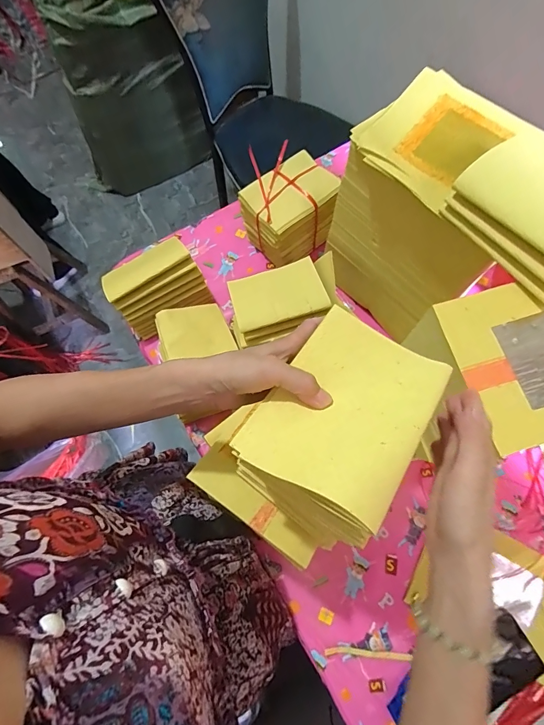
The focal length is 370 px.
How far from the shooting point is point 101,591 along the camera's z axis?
0.219 metres

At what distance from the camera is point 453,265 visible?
51.2cm

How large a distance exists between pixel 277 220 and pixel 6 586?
25.37 inches

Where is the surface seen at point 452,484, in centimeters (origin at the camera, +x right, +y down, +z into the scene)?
(13.4, 9.1, 27.6)

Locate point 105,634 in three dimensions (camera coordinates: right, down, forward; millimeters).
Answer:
(-89, 147, 200)

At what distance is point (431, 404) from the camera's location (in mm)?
295

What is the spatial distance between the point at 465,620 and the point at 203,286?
606mm

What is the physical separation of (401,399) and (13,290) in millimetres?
1825

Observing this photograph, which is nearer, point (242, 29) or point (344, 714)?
point (344, 714)

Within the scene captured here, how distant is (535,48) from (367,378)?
108.1 centimetres

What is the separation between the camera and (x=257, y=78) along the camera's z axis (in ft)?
4.231

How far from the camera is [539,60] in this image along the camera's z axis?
34.91 inches

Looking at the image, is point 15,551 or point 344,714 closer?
point 15,551

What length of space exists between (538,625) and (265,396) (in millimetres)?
576

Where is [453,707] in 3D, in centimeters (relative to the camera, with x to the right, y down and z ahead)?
(12.0, 22.8, 24.5)

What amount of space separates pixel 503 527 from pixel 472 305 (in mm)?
418

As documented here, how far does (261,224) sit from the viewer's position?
26.41 inches

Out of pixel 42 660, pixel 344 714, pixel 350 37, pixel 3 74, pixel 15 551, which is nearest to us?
pixel 42 660

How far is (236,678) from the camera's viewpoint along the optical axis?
37.8cm

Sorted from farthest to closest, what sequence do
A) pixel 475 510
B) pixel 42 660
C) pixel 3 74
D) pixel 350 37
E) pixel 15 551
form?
1. pixel 3 74
2. pixel 350 37
3. pixel 475 510
4. pixel 15 551
5. pixel 42 660

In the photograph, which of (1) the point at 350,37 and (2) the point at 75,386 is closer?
(2) the point at 75,386

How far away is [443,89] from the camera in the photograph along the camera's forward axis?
478 mm

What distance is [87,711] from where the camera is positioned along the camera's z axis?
173 mm
